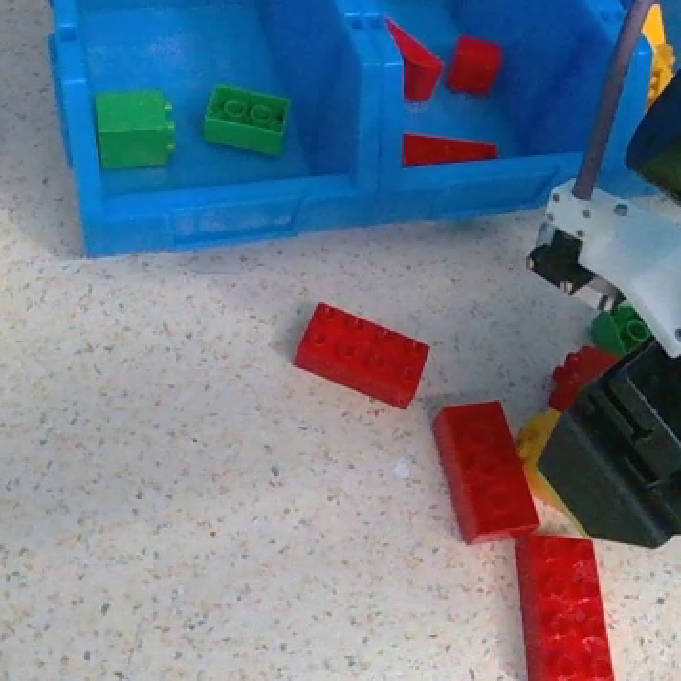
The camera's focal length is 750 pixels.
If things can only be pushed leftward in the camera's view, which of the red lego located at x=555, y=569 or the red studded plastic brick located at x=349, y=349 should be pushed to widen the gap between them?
The red studded plastic brick.

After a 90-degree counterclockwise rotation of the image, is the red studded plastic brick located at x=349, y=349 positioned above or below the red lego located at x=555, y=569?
Below.

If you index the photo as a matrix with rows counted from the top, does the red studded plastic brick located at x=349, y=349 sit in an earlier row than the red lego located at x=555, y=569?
Yes.

